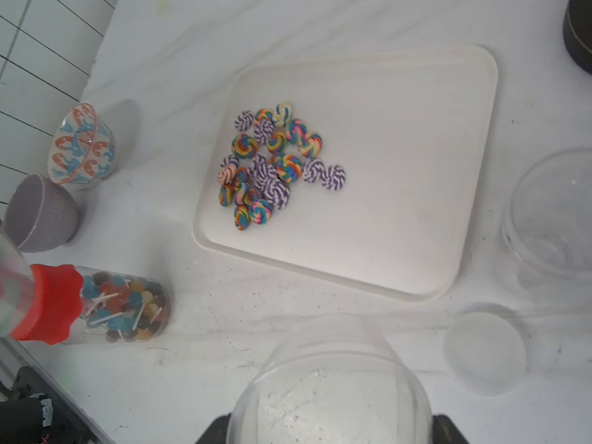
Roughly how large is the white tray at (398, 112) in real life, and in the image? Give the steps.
Actual size ≈ 22.5 cm
Edge pixels: (318, 277), (372, 54)
Size in pixels = √((372 − 318)² + (277 − 54)²) = 229 px
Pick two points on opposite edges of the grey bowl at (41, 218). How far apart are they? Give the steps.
Actual size ≈ 11.7 cm
Edge pixels: (9, 201), (71, 236)
Size in pixels = √((71 − 9)² + (236 − 201)²) = 71 px
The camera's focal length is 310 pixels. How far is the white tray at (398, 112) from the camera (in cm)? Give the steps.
Distance from the camera = focal length × actual size ÷ size in pixels = 310 × 22.5 ÷ 229 = 30.5 cm
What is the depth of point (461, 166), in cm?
26.9
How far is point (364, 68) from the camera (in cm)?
33.1
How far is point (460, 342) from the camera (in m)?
0.243
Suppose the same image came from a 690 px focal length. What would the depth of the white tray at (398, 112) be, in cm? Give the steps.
Distance from the camera = focal length × actual size ÷ size in pixels = 690 × 22.5 ÷ 229 = 67.8 cm
